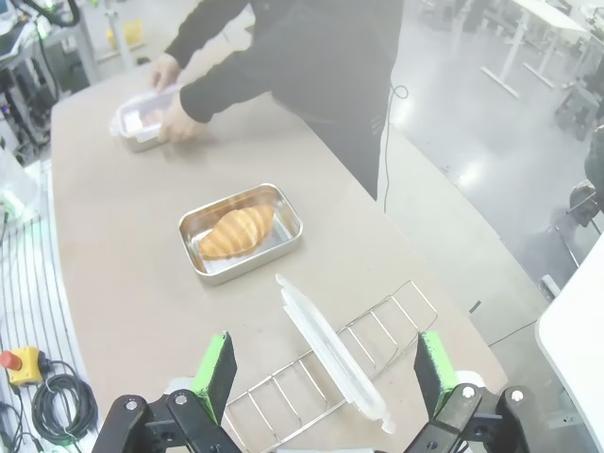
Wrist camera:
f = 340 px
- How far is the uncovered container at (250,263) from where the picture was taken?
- Around 0.53 meters.
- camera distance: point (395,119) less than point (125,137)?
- No.
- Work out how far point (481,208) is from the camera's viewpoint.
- Around 1.82 meters.
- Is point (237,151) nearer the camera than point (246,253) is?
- No.
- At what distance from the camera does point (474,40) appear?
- Around 3.19 meters.
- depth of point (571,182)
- Around 2.01 meters.
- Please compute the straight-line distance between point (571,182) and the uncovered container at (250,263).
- Around 2.64 meters.
